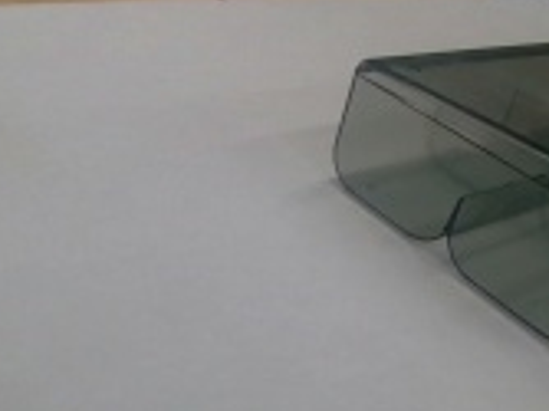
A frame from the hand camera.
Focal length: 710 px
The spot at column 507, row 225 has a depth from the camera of 23.7 centimetres.
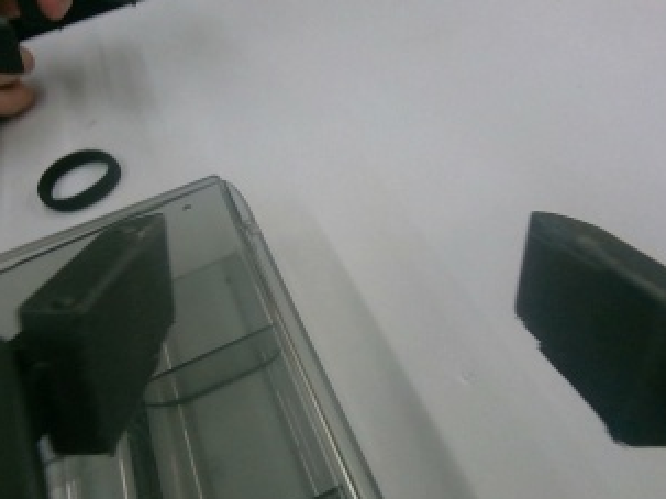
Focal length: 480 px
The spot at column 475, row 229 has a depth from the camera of 21.5 centimetres.
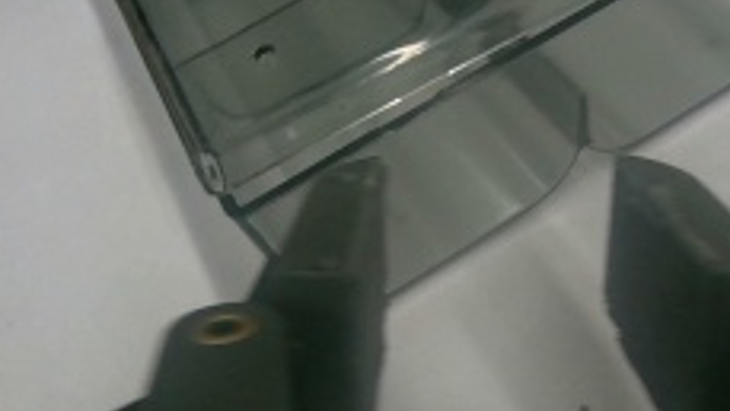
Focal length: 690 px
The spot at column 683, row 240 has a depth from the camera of 7.3 centimetres.
